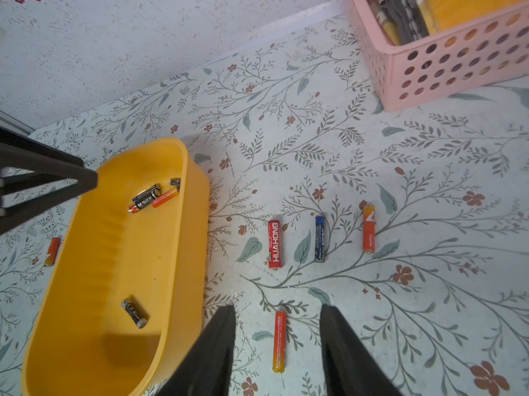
how much do we shift the wrist sideways to center the fingers on the red battery near <273, 224>
0.005 m left
By how much should the gripper move forward to bring its tips level with the red battery near <273, 224>?
0.137 m
Robot, how far are your fingertips from the orange battery near <368, 209>?
0.155 m
